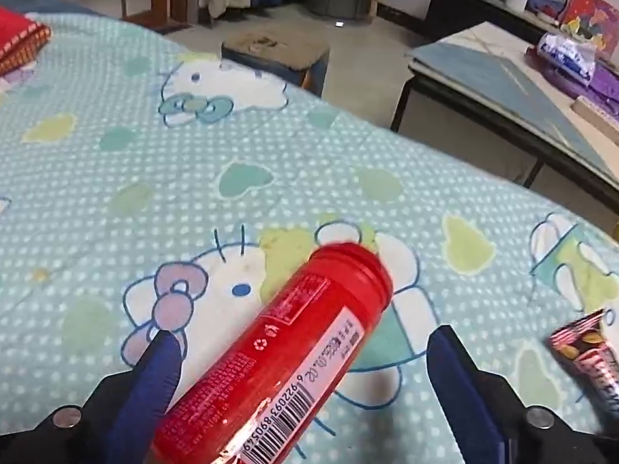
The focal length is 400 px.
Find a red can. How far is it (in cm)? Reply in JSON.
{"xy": [228, 434], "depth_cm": 9.0}
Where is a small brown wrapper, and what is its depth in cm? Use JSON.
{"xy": [580, 342], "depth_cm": 14.1}
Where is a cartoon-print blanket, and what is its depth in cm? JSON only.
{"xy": [7, 245], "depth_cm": 14.4}
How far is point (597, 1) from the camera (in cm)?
129.6
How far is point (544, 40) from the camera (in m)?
0.781
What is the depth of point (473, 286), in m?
0.167
